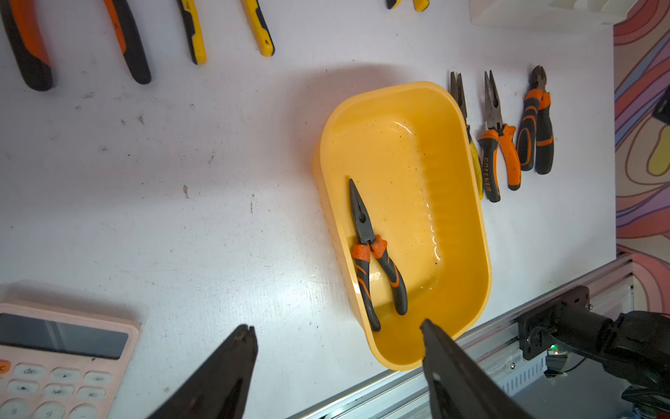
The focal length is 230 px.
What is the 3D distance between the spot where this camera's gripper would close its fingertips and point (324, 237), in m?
0.161

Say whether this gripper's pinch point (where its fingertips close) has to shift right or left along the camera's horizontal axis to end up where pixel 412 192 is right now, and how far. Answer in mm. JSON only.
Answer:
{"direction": "right", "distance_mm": 96}

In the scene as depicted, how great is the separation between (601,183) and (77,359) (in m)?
0.783

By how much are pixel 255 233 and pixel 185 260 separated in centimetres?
6.3

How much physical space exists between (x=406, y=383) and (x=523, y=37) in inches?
19.78

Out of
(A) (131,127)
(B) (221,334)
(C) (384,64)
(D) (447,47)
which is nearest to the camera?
(A) (131,127)

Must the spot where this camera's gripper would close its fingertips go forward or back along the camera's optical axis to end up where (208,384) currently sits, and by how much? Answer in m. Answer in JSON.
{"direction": "back", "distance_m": 0.028}

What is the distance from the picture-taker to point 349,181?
25.9 cm

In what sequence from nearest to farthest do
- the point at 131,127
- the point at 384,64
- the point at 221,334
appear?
the point at 131,127
the point at 221,334
the point at 384,64

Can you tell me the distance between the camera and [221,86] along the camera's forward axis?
21.4 centimetres

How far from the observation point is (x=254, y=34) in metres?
0.222

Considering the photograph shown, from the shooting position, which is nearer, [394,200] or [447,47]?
[394,200]

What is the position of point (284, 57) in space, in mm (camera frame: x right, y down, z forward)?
(-51, -138, 233)

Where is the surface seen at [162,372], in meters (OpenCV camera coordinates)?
(-0.151, 0.136, 0.205)

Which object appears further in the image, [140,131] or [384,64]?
[384,64]

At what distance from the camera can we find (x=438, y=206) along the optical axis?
28.7 cm

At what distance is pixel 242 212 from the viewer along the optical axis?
22.4cm

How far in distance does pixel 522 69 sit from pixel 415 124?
0.241 m

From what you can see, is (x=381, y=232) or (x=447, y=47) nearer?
(x=381, y=232)

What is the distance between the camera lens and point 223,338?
0.728ft

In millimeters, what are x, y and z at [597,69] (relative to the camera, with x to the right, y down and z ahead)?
(494, -241, 439)

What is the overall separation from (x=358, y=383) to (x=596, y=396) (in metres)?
0.571

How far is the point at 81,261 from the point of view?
7.18 inches

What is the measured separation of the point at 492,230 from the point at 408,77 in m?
0.241

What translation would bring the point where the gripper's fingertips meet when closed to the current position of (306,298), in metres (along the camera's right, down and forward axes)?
(-0.030, 0.042, 0.155)

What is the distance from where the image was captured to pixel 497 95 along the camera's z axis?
0.325 m

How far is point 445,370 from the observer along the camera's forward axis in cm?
7.4
